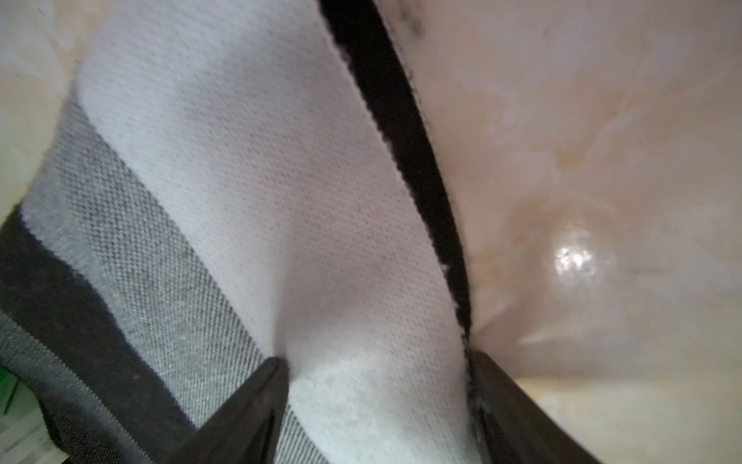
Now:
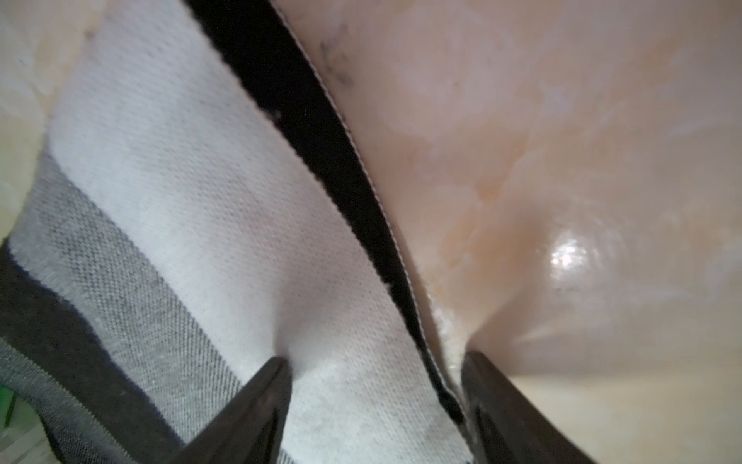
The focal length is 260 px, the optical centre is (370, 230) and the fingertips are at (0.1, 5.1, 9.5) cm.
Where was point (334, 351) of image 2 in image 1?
[379, 340]
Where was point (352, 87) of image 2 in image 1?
[424, 38]
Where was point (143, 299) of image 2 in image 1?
[168, 273]
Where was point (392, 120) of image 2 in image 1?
[466, 76]
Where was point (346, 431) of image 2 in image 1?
[386, 431]
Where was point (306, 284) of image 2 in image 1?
[358, 260]
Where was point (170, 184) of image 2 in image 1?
[217, 136]
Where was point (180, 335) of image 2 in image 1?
[207, 314]
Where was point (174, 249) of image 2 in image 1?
[211, 215]
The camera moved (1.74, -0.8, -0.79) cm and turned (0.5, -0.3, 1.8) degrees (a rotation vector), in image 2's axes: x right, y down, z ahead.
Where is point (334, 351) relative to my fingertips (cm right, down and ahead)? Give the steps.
In image 1: (379, 340)
Lens distortion: small
Corrected for the turn = (379, 340) rotated by (-0.5, 0.3, -1.8) degrees = (384, 342)
Shift in x = 384 - 334 = 50 px
Pixels from centre = 384 - 370 = 14 px
Depth = (focal length * move right - pixels from centre * move ahead) / shift = (260 * 1.74 - 14 * (-0.79)) / 50 = (452.4 - (-11.06)) / 50 = 463.46 / 50 = 9.3 cm
Right of the camera ≈ -1.3 cm
Down from the camera ≈ 4.0 cm
Offset = (right, down, depth) - fingertips = (-1.3, 4.0, 9.3) - (0.1, 5.1, 9.5) = (-1.4, -1.1, -0.2) cm
Would closing now pinch that exact spot? maybe
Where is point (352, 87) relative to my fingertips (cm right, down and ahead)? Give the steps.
In image 1: (424, 38)
Lens distortion: small
Corrected for the turn = (424, 38) rotated by (-0.5, 0.3, -1.8) degrees = (419, 40)
Shift in x = 419 - 352 = 67 px
Pixels from centre = 419 - 370 = 49 px
Depth = (focal length * move right - pixels from centre * move ahead) / shift = (260 * 1.74 - 49 * (-0.79)) / 67 = (452.4 - (-38.71)) / 67 = 491.11 / 67 = 7.3 cm
Right of the camera ≈ -0.5 cm
Down from the camera ≈ -3.7 cm
Offset = (right, down, depth) - fingertips = (-0.5, -3.7, 7.3) - (0.1, 5.1, 9.5) = (-0.6, -8.8, -2.2) cm
Would closing now pinch that exact spot? no
